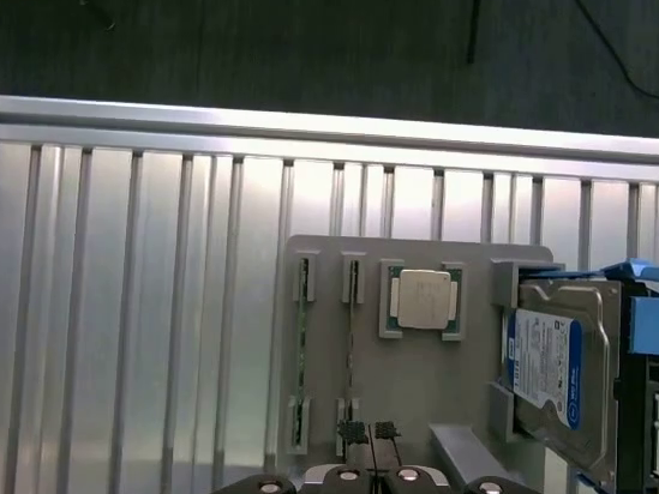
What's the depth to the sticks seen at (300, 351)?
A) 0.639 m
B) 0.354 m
B)
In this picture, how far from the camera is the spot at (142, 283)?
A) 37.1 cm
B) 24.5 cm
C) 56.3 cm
A)
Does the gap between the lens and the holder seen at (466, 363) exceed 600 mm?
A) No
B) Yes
A)
